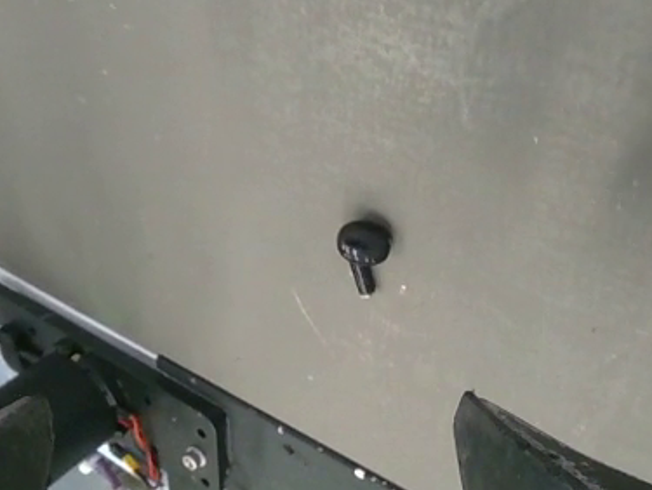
Prompt: Estimate how far from the lens point 346,35 is. Give it in metres.
Response: The depth is 0.215 m.

Prompt: Which sits in front relative to the camera, point 258,127 or point 492,185?
Response: Point 492,185, it seems.

Prompt: Point 555,200 — depth (metres)?
Response: Roughly 0.200 m from the viewpoint.

Prompt: Tell me whether point 35,412 is closer to the camera than point 237,278. (Y/N)
Response: Y.

Prompt: Estimate depth: point 218,261. Give it in metres.
Response: It's about 0.295 m away.

